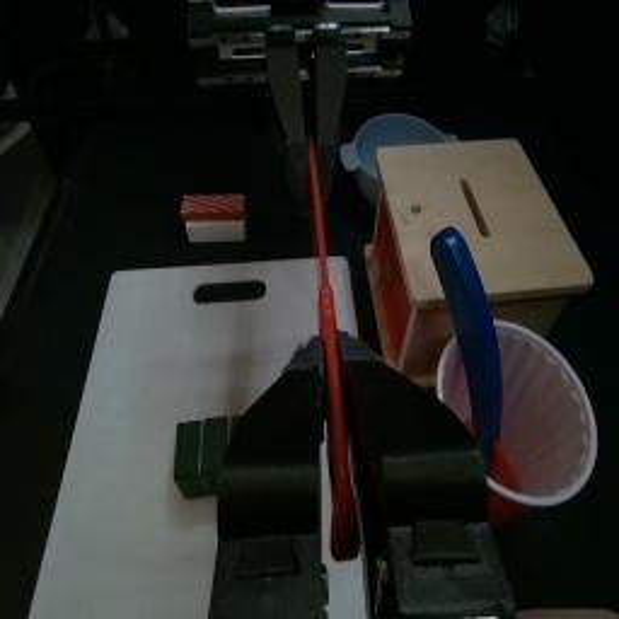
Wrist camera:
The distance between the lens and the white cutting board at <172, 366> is thirty-eight centimetres.
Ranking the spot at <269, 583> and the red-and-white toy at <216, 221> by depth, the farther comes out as the red-and-white toy at <216, 221>.
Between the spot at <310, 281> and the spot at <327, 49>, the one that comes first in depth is the spot at <327, 49>.
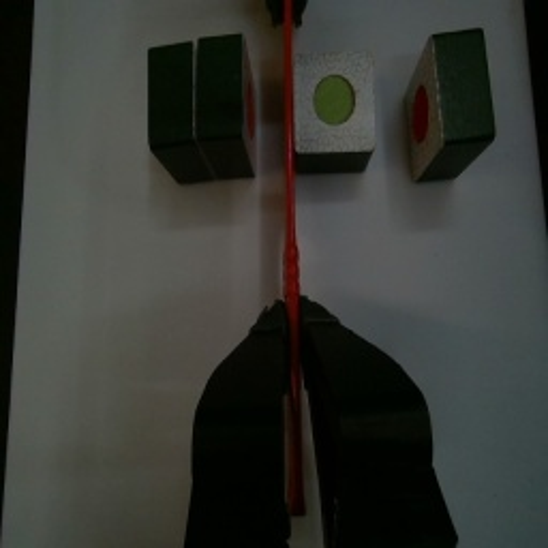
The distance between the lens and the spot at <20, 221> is eighteen centimetres.
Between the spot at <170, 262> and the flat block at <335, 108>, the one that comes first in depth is the flat block at <335, 108>.
